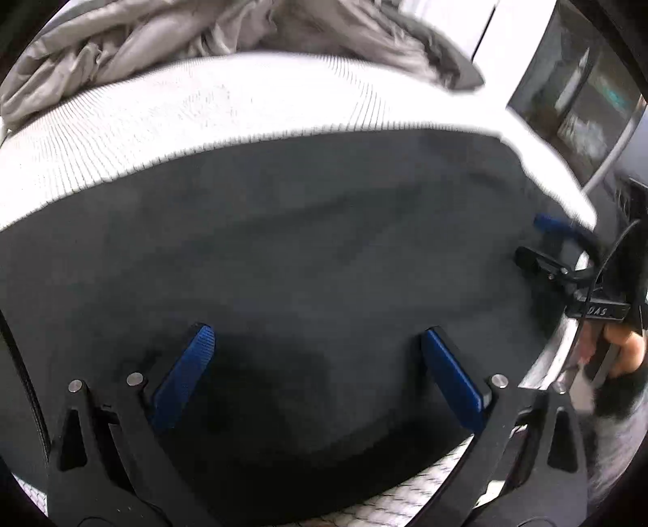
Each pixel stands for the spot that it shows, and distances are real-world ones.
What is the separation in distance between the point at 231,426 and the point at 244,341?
0.160ft

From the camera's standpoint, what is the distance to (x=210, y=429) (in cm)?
10.2

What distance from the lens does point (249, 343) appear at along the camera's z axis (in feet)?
0.425

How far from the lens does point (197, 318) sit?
0.435 ft

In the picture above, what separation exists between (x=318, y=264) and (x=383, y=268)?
0.043 m

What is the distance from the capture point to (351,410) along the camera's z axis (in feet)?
0.375

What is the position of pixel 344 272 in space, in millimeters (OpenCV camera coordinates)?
(16, 6, 158)

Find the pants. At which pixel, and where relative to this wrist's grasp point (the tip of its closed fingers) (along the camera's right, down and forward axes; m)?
(307, 251), offset (-0.007, -0.042, 0.034)

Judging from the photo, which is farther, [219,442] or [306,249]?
[306,249]

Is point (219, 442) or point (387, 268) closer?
point (219, 442)

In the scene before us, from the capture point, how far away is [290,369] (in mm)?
124

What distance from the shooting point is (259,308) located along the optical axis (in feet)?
0.463

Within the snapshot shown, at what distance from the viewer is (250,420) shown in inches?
4.28

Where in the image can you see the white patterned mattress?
(227, 106)

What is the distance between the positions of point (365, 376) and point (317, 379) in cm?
2.6

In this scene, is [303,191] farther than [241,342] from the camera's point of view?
Yes

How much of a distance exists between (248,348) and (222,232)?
0.083 metres

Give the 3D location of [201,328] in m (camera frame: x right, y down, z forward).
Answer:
(-0.058, 0.032, 0.112)

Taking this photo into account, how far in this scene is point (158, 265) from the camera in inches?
5.84
